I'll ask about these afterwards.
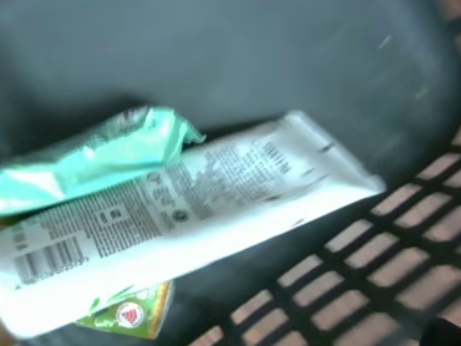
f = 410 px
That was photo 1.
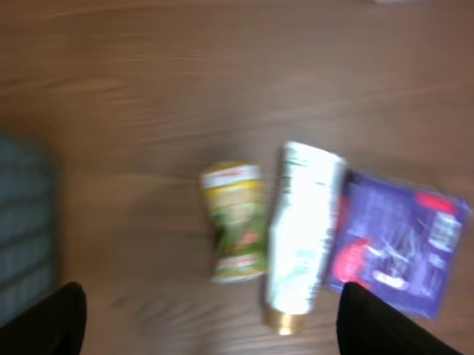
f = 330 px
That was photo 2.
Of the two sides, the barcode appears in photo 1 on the left.
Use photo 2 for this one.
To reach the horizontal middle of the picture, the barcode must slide left.
